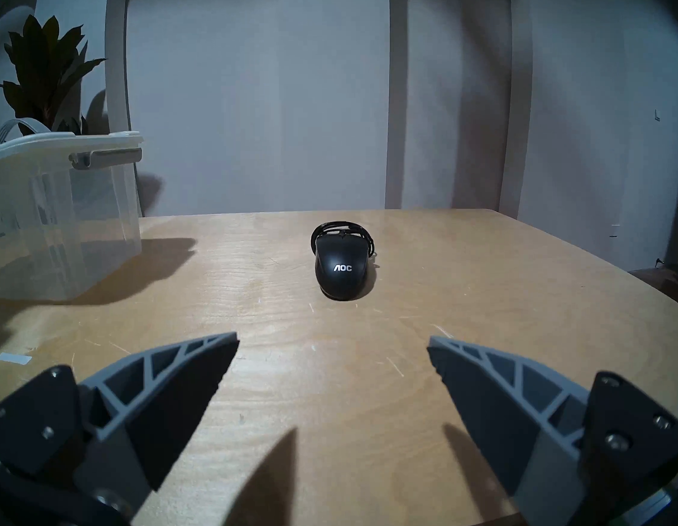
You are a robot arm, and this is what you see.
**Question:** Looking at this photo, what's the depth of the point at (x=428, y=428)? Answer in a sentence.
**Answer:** It's about 15.1 cm away.

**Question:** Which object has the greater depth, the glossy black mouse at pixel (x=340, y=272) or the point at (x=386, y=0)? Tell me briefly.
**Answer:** Looks like the point at (x=386, y=0).

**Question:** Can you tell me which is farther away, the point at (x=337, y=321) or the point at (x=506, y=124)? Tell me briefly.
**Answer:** Probably the point at (x=506, y=124).

